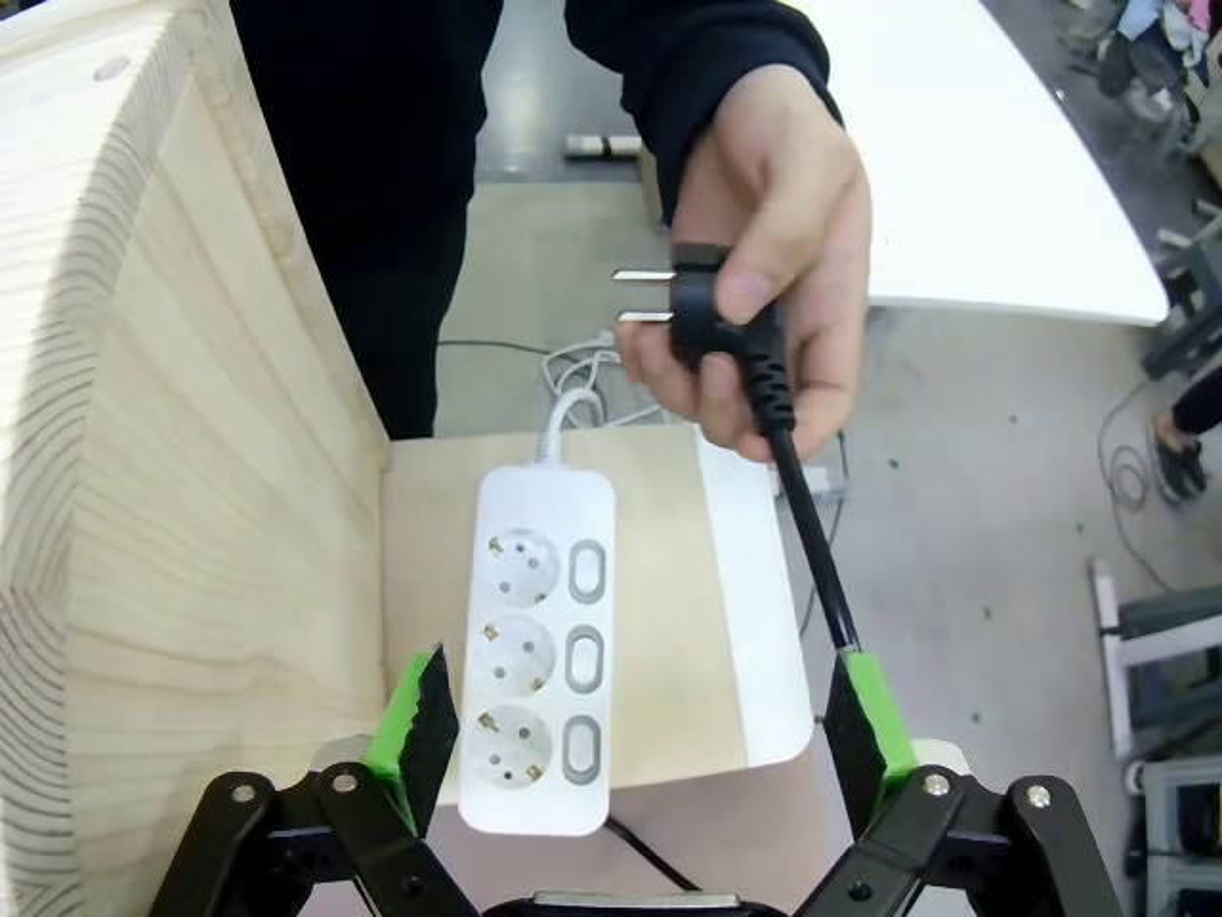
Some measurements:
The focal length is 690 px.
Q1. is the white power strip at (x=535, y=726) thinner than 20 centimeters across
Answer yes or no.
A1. Yes.

